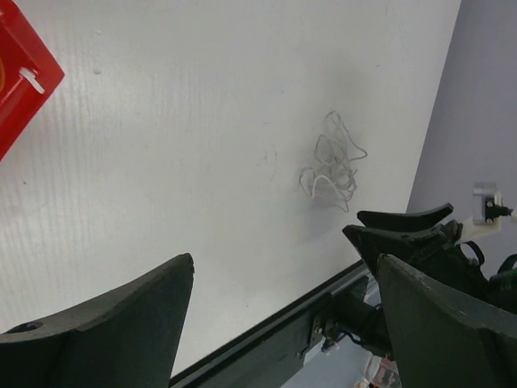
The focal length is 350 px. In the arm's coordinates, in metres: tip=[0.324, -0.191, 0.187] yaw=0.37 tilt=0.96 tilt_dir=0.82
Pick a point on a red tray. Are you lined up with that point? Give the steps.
Red tray: at (30, 73)
Going straight down, the gripper lands at: (93, 170)
Gap right in the picture ≈ -0.032 m
Gap up in the picture ≈ 0.068 m
Picture right, in the arm's axes = (cos(yaw), sin(yaw)) = (cos(0.37), sin(0.37)) = (0.932, 0.362)
Picture up, in the arm's axes = (-sin(yaw), cos(yaw)) = (-0.362, 0.932)
Move = gap right * picture right + gap up * picture up = -0.032 * (0.932, 0.362) + 0.068 * (-0.362, 0.932) = (-0.054, 0.052) m
Target = tip + move = (0.324, -0.191) + (-0.054, 0.052) = (0.270, -0.139) m
Distance to move = sqrt((-0.054)^2 + 0.052^2) = 0.075 m
Lined up (within 0.02 m)? 0.075 >= 0.02, so no
